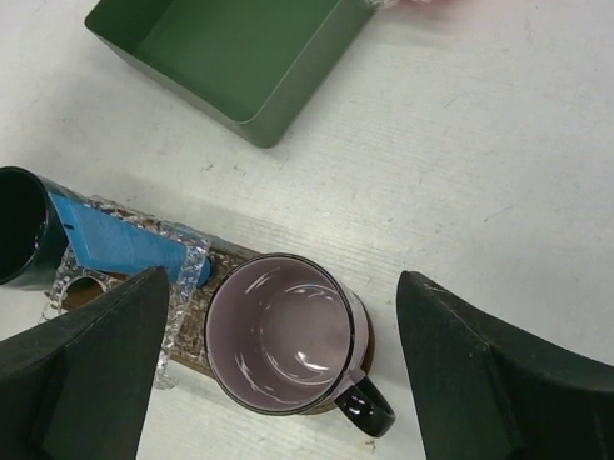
how far between point <603, 345> and point <0, 33>
[A] 42.6cm [B] 102.9cm [C] 159.9cm [D] 66.3cm
D
Of point <53, 39> and point <509, 165>, which is a longer way from the camera?
[A] point <509, 165> [B] point <53, 39>
B
Say the depth of point <101, 219>.
[A] 27.3cm [B] 12.3cm [C] 40.7cm [D] 18.3cm
A
What is the depth value of point <0, 33>?
[A] 21.4cm [B] 54.3cm [C] 34.1cm [D] 86.5cm
B
What's the camera's distance to point <80, 111>?
[A] 88.3cm [B] 288.0cm [C] 159.4cm [D] 48.9cm
D
Which one is closer up, point <148, 446> or point <603, 345>?
[A] point <148, 446> [B] point <603, 345>
B
